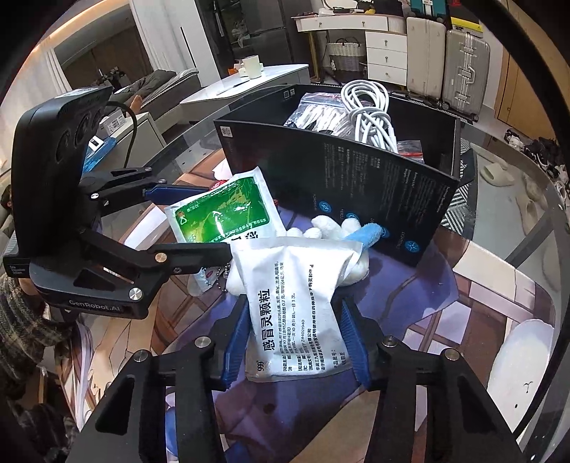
Compute the depth of the surface at (324, 98) in camera coordinates. Use centimeters.
roughly 18.1 centimetres
the depth at the surface at (331, 253) in centimeters?
roughly 10.3 centimetres
quick q: the surface at (277, 317) under 4.6 centimetres from the cam? True or false?
false
How far are the surface at (376, 263) and the surface at (155, 328) from each other in centimeters?
roughly 16.9 centimetres
How far is it from the surface at (425, 288) over to the surface at (277, 317) in centimeters?
roughly 9.5 centimetres
Is it the case that the surface at (423, 88) lies farther from the camera than the surface at (376, 263)? True or false?
true
Estimate the camera's range to the surface at (425, 288). Use centimeters.
roughly 12.2 centimetres
